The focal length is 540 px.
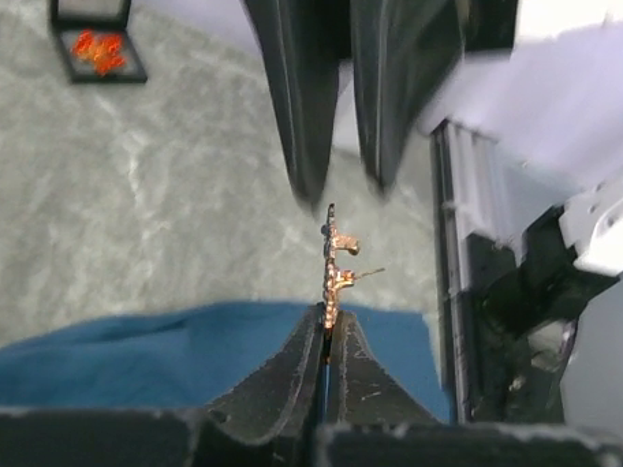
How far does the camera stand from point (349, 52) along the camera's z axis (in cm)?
18.0

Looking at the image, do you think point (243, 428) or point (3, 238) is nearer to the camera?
point (243, 428)

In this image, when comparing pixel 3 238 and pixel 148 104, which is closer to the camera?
pixel 3 238

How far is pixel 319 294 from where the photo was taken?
1.595ft

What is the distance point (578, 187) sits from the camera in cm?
79.8

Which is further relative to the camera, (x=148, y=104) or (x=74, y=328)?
(x=148, y=104)

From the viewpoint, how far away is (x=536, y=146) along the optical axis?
75.8cm

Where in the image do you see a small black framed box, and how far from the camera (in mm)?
(94, 36), 521 mm

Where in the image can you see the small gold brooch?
[331, 265]

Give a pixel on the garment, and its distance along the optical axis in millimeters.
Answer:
(85,352), 329 millimeters

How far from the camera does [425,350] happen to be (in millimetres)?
497

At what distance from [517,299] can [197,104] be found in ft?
1.221

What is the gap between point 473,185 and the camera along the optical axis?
677 millimetres

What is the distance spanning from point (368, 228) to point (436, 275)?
90mm

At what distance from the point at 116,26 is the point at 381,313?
0.375 m

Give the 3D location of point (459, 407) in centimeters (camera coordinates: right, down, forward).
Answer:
(13.6, 16.0, 47.6)

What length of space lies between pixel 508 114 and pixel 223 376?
1.749ft

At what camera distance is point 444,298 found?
0.554 m

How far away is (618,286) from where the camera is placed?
706mm

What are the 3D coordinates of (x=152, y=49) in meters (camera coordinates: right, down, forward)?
(-0.159, -0.184, 0.559)
